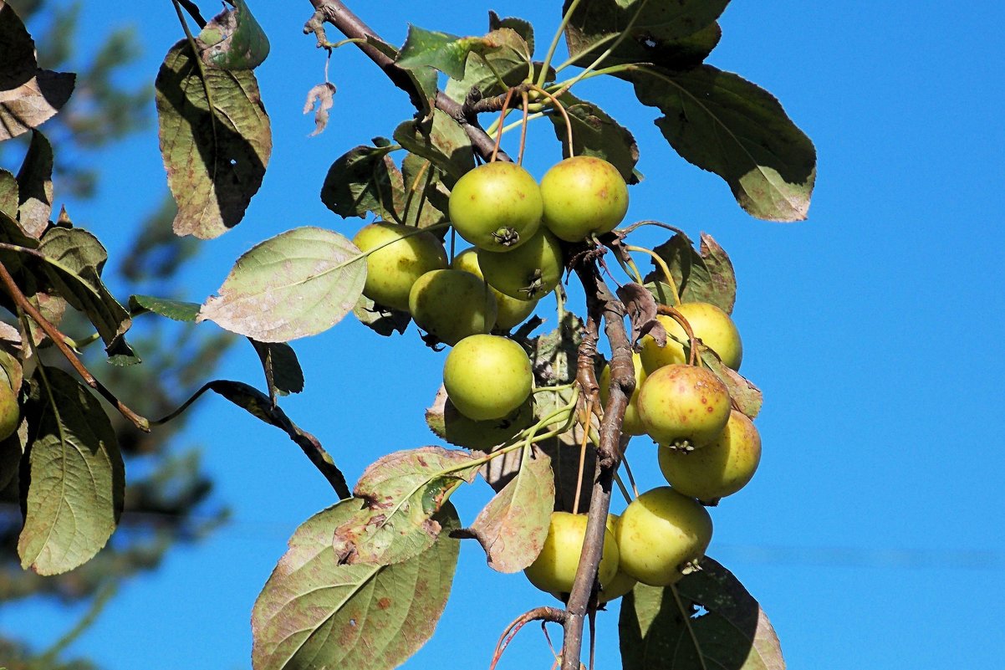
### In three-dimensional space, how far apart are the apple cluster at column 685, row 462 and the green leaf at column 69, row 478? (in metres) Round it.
0.26 m

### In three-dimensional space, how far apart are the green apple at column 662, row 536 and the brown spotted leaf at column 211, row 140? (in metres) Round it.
0.26 m

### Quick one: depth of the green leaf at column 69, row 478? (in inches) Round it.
25 in

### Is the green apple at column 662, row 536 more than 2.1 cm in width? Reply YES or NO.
YES

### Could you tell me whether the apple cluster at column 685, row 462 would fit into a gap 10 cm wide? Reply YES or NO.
YES

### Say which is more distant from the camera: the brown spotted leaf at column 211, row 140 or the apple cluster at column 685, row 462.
The brown spotted leaf

